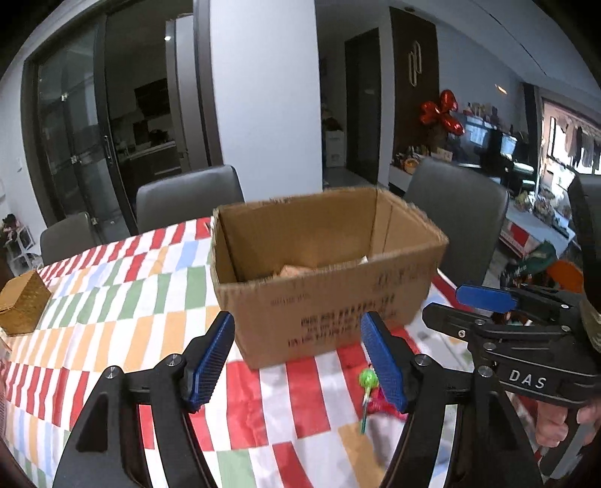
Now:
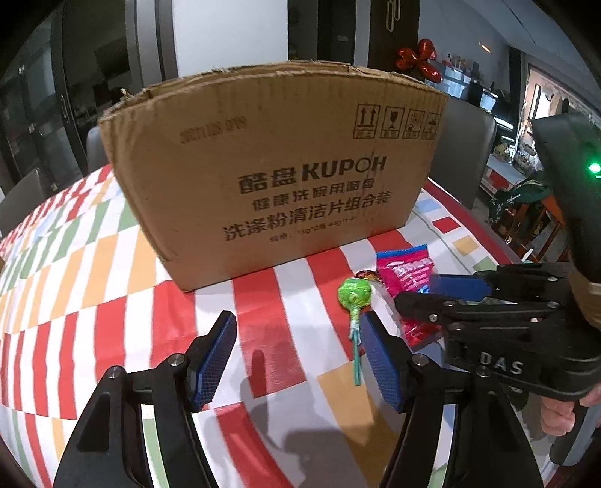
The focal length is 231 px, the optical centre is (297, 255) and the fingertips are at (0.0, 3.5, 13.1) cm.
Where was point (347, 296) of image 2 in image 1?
[364, 380]
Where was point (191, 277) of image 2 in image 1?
[258, 362]
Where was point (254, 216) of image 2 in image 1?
[307, 334]
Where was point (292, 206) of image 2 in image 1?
[331, 328]
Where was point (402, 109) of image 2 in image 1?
[408, 266]
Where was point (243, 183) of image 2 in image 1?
[303, 321]
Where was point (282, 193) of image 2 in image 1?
[325, 323]
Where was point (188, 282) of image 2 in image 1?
[255, 365]
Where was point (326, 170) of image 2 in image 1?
[354, 310]
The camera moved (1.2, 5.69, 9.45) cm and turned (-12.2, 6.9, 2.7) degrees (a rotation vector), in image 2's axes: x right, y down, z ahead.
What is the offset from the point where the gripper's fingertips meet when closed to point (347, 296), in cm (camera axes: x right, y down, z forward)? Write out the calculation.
In image 1: (364, 380)
Lens distortion: too large to triangulate
Depth by eye ~ 16.0 cm
Right of the camera = (x - centre x) * depth / focal length = (347 - 297) * 16.0 / 231 = 3.5 cm
Down from the camera = (y - centre y) * depth / focal length = (296 - 255) * 16.0 / 231 = 2.8 cm
Offset = (right, down, depth) - fingertips = (3.5, 2.8, 16.0) - (0.0, 3.5, 13.1) = (3.5, -0.7, 2.9) cm
Between the fingers? no
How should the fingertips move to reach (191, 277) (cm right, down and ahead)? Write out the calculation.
In image 1: (258, 362)
Lens distortion: too large to triangulate
Depth by eye ~ 16.6 cm
Right of the camera ~ -8.3 cm
Down from the camera ~ 1.7 cm
Offset = (right, down, depth) - fingertips = (-8.3, 1.7, 16.6) - (0.0, 3.5, 13.1) = (-8.3, -1.8, 3.5) cm
Between the fingers? no
